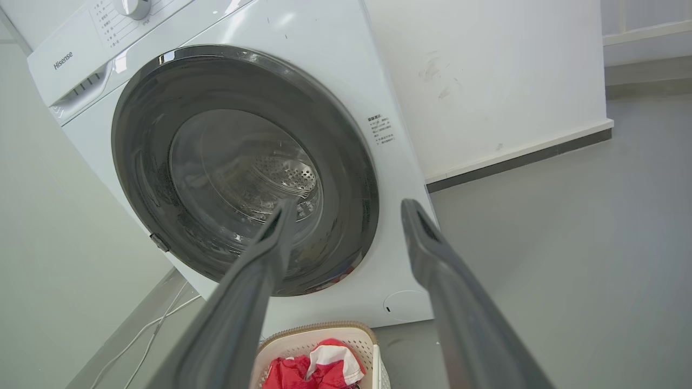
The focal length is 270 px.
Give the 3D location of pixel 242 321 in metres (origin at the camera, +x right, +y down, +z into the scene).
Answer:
(-0.026, 0.034, 0.066)

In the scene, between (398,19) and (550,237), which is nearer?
(550,237)

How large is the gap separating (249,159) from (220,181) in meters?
0.09

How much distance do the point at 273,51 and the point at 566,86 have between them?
3.232 feet

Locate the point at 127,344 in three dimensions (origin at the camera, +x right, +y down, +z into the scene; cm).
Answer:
(-90.8, 65.7, 106.3)

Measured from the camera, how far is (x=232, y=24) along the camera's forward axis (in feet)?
1.24

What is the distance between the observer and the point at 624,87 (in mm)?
1086

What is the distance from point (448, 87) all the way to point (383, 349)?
2.741 ft

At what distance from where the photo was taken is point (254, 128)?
458mm

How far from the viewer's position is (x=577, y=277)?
0.58m

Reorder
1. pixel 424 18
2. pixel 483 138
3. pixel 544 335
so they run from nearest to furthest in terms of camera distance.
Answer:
pixel 544 335 < pixel 424 18 < pixel 483 138

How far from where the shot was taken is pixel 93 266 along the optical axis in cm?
102.9

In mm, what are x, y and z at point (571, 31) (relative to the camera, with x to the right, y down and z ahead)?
(701, -486, 793)

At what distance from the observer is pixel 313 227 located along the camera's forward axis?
0.52 m

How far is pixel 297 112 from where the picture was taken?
0.38m

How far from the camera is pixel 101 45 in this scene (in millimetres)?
419

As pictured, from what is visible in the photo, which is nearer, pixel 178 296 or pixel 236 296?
pixel 236 296

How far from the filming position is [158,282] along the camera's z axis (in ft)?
4.14

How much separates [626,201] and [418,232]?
3.112 ft

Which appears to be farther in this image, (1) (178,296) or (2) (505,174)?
(1) (178,296)

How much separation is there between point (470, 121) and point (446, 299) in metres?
1.03

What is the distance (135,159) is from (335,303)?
0.50 m

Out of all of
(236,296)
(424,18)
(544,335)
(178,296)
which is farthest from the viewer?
(178,296)
